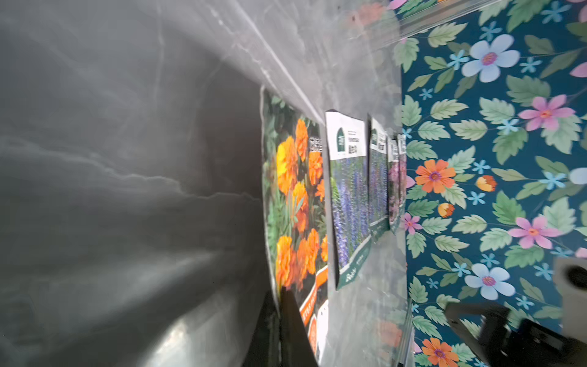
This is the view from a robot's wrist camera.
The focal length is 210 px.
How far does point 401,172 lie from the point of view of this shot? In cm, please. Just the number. 47.6
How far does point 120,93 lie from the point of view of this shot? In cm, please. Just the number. 7.4
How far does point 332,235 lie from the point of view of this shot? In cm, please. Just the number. 20.8
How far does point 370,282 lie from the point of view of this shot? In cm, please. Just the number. 31.0
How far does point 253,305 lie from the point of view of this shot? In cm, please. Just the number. 12.4
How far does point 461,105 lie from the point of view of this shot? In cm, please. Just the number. 50.2
